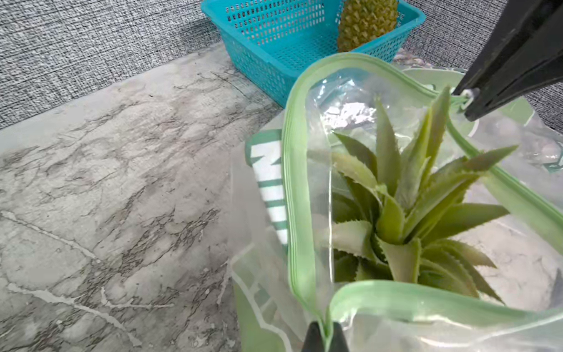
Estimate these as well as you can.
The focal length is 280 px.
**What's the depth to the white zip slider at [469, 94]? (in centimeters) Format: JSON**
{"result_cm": 15.0}

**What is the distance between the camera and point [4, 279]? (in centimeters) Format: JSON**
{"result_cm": 32.7}

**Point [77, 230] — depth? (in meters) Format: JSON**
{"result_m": 0.357}

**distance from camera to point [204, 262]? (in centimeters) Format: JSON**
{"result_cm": 33.4}

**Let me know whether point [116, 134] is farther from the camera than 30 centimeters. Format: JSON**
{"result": true}

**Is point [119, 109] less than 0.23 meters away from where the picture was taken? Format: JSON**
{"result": false}

